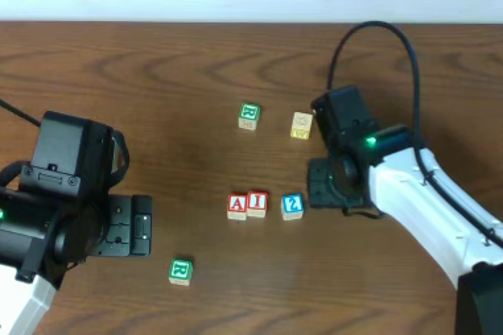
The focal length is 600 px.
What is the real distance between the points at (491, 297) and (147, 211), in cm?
35.8
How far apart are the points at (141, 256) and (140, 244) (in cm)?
1.3
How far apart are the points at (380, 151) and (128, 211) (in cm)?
26.7
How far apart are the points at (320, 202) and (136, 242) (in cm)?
27.6
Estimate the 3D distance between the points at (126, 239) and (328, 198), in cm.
30.3
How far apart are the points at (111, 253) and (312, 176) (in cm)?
31.0
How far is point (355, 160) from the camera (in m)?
0.640
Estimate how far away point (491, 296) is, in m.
0.459
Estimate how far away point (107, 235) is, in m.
0.623
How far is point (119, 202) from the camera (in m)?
0.622
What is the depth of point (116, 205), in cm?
62.2
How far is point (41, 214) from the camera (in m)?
0.442
